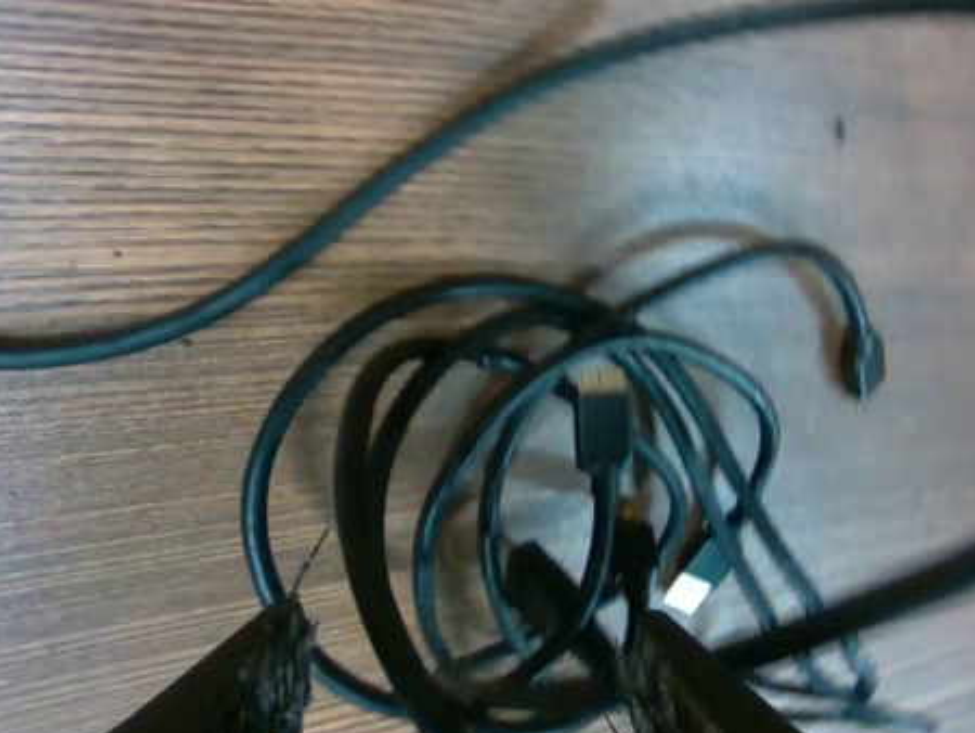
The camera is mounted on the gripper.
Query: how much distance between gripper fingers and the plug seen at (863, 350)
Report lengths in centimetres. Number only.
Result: 19.8
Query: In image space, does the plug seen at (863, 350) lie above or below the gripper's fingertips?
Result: above
